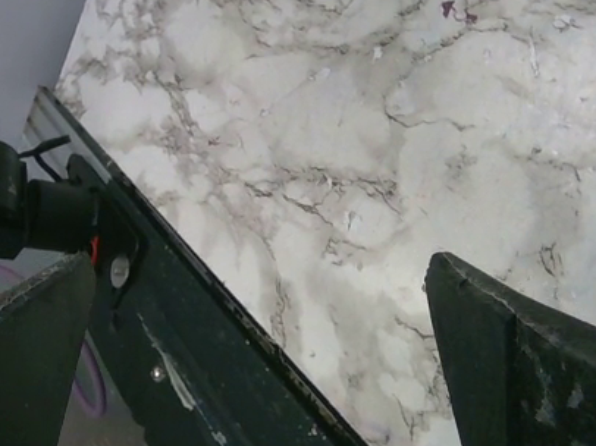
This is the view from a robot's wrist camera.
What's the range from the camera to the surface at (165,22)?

Roughly 50.7 centimeters from the viewpoint.

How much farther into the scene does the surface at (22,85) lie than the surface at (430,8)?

Just about 42.2 centimeters.

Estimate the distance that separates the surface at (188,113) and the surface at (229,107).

Close to 5.5 centimeters.

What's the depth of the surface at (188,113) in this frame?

The surface at (188,113) sits about 45.4 centimeters away.

